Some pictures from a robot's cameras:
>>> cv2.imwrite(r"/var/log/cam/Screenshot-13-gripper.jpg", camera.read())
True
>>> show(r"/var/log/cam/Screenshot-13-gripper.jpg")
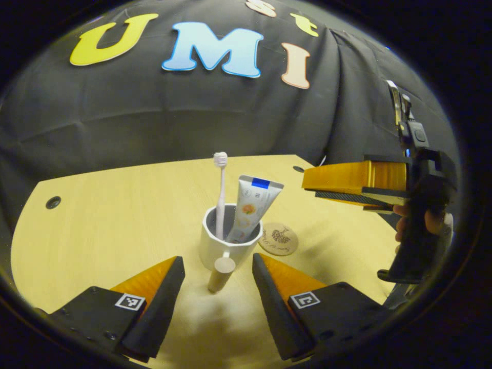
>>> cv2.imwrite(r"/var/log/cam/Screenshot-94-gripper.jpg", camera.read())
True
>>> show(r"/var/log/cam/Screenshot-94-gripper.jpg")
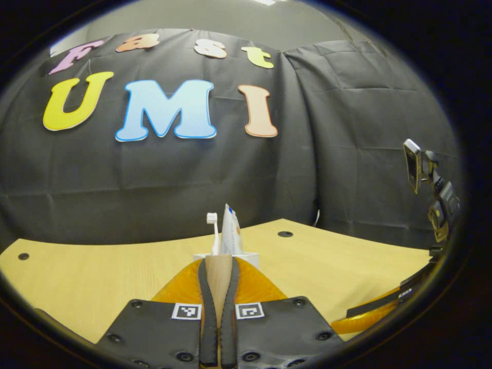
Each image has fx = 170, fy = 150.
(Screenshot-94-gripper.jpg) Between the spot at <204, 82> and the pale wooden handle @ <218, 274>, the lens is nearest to the pale wooden handle @ <218, 274>.
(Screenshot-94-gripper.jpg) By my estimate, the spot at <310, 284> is thirty-four centimetres from the camera.
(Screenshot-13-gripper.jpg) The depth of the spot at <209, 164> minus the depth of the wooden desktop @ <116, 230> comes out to thirty-seven centimetres.
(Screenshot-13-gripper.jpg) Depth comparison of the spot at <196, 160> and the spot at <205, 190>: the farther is the spot at <196, 160>.
